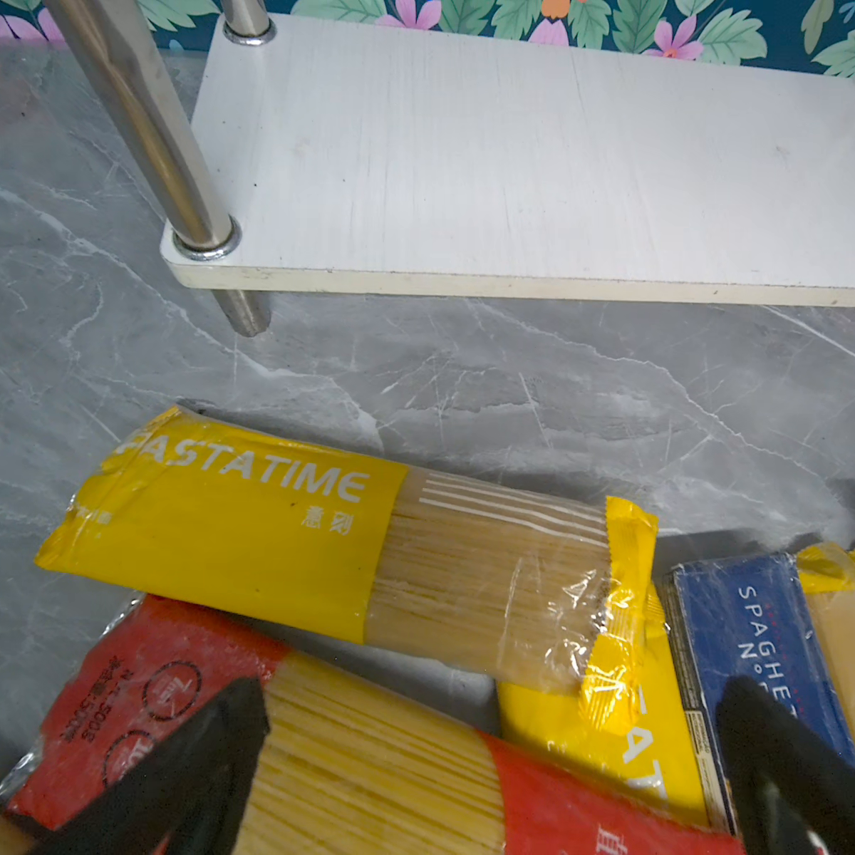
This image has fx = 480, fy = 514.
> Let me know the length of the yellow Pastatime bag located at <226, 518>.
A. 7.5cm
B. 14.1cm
B
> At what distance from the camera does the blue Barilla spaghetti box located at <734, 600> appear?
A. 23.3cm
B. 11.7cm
A
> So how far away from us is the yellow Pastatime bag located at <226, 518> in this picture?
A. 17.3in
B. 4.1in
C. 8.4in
C
